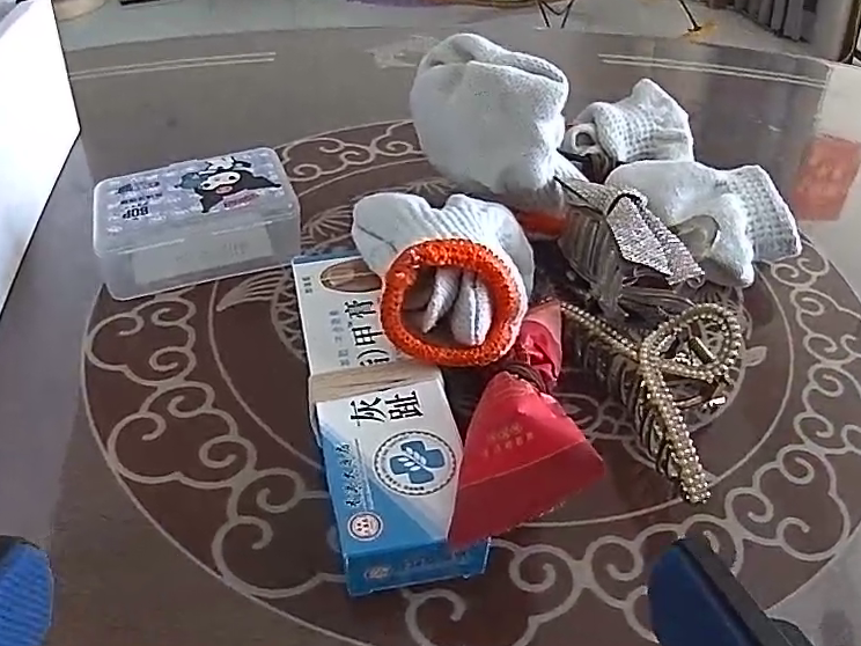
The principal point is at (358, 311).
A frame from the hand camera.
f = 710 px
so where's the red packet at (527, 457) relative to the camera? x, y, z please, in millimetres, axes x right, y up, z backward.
(47, -31, -181)
